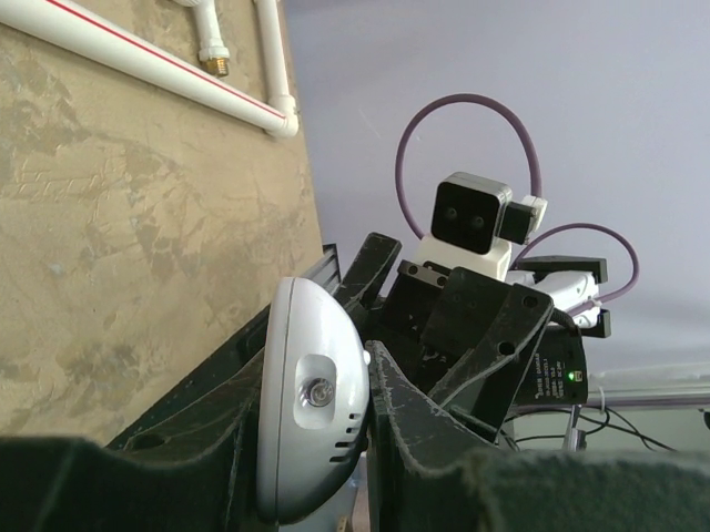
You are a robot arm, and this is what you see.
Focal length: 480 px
the glossy white plastic remote control at (312,411) distance to camera = 92 mm
range to point (327,394) = 94 mm
distance camera to point (275,159) = 605 mm
estimated depth of point (68,306) = 263 mm
lens-to-point (270,44) distance = 578 mm
lens-to-point (217,165) distance = 451 mm
distance camera to point (103,377) = 283 mm
